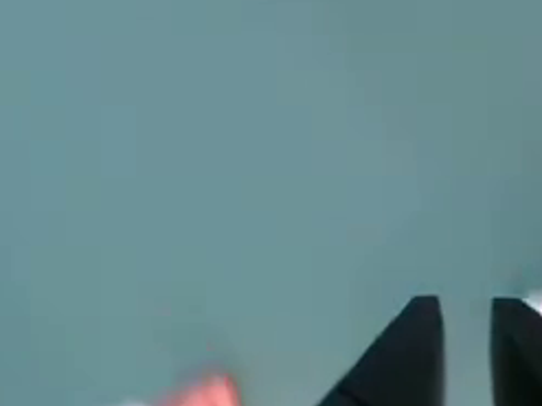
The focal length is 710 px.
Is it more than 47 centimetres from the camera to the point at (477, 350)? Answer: No.
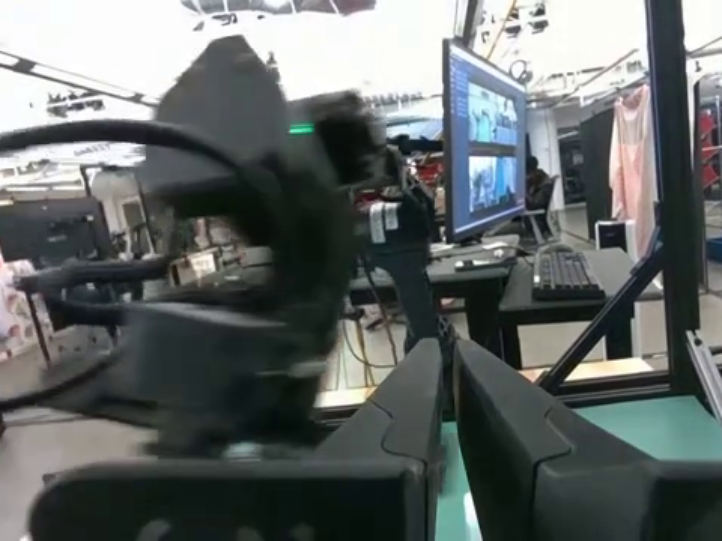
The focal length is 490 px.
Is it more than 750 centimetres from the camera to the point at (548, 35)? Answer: No.
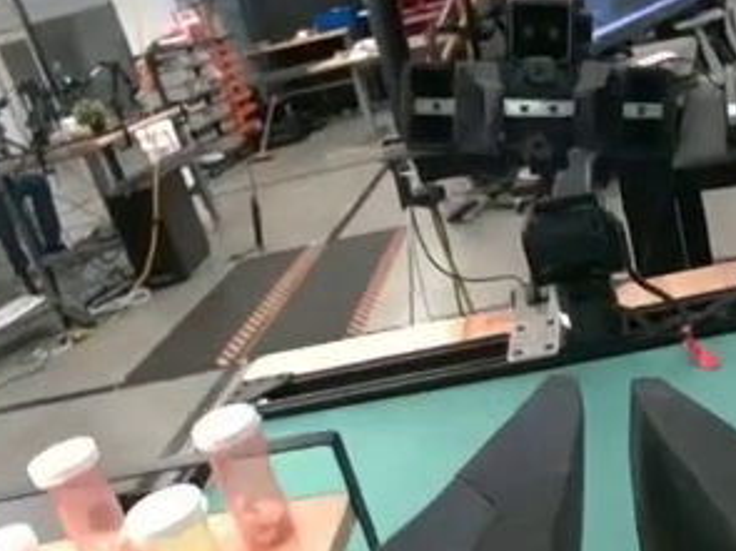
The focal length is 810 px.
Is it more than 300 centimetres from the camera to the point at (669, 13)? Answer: No.
